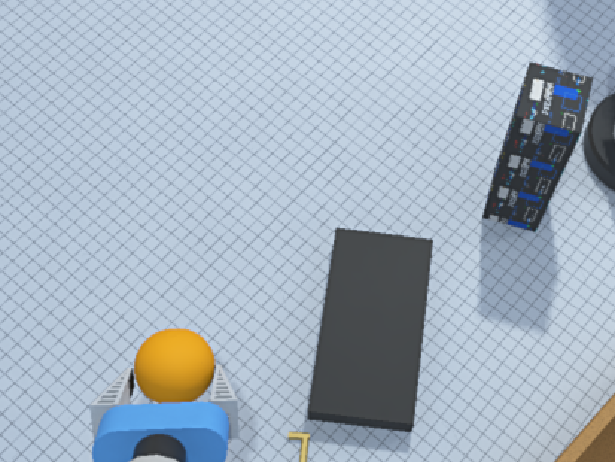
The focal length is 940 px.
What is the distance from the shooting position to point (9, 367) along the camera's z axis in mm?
1035

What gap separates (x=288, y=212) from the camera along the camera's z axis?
110.8cm

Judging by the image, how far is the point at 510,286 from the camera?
3.481 ft

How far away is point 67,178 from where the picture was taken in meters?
1.133

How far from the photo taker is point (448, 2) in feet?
4.057

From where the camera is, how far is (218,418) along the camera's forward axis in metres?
0.767

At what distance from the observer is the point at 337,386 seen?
98.2cm

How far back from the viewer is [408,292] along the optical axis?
1.025 m
